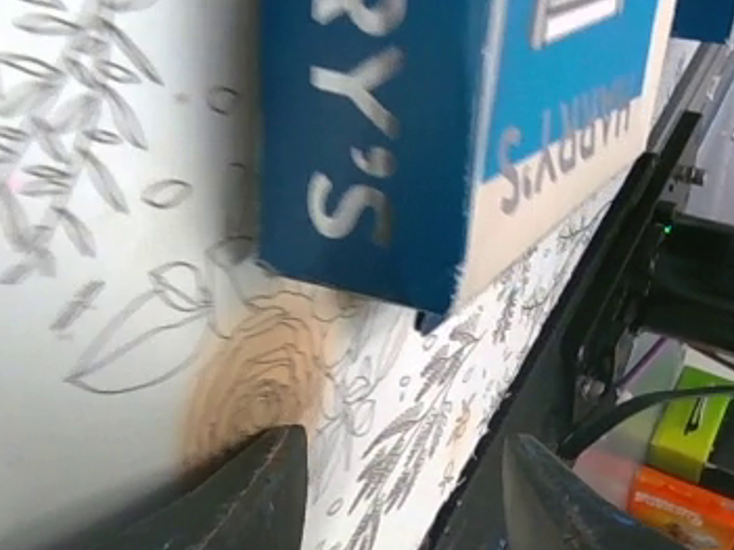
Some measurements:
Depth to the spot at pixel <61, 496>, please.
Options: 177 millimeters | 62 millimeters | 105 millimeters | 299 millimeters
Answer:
105 millimeters
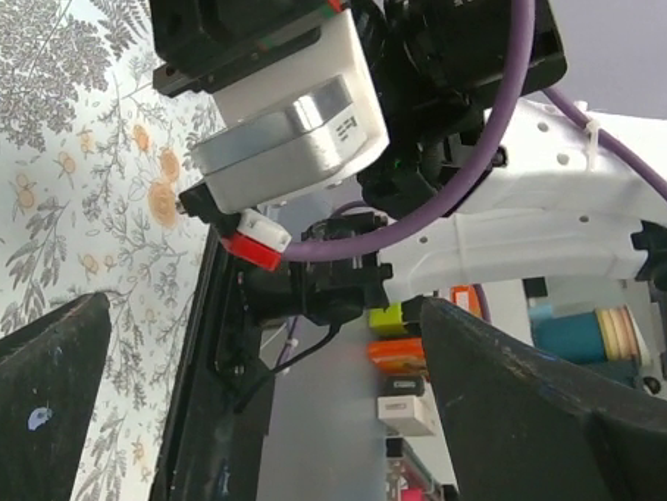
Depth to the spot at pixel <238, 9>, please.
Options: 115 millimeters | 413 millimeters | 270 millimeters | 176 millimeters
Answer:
176 millimeters
